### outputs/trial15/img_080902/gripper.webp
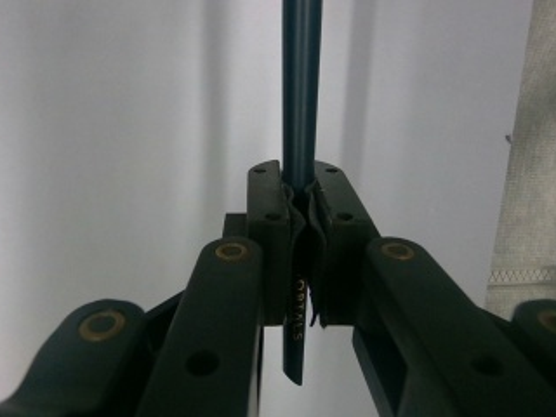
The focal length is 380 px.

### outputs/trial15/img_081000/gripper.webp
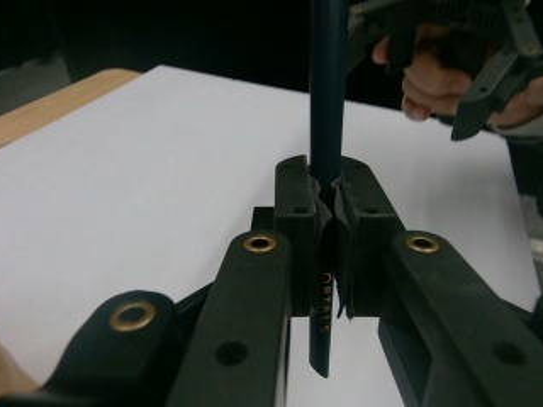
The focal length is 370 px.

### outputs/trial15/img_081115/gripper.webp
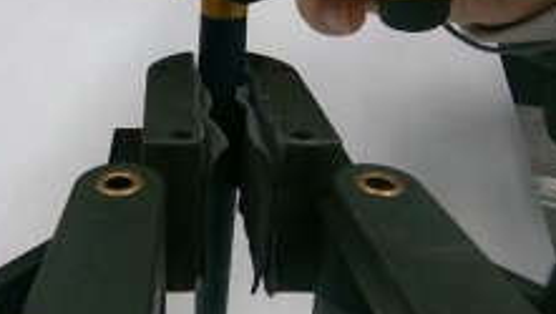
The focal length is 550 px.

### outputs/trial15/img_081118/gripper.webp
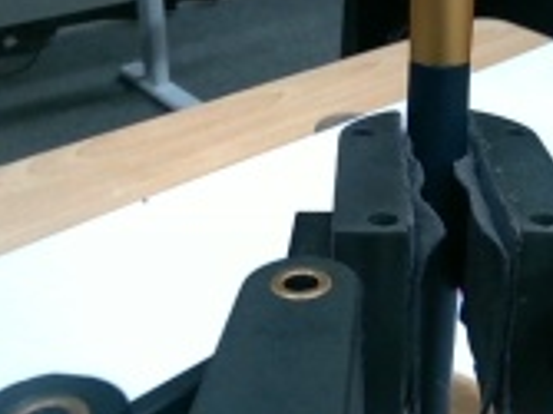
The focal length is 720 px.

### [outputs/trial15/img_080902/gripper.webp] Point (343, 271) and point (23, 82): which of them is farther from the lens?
Point (23, 82).

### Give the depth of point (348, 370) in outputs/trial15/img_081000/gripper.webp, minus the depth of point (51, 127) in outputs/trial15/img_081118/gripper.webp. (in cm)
-155.1 cm.

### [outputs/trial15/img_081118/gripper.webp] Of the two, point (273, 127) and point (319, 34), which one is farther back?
Point (319, 34).

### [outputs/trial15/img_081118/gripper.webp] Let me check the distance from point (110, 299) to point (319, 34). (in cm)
About 214.0 cm.

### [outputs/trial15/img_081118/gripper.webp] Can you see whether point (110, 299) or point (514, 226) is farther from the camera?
Point (110, 299).

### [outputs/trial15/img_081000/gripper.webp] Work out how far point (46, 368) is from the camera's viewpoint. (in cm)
About 21.1 cm.

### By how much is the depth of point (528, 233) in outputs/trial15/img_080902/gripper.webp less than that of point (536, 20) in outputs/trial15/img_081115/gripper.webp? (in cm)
2.8 cm.

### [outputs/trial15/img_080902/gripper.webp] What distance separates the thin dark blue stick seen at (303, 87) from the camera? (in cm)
About 8.2 cm.

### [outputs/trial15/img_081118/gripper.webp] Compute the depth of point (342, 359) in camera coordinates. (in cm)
About 6.5 cm.

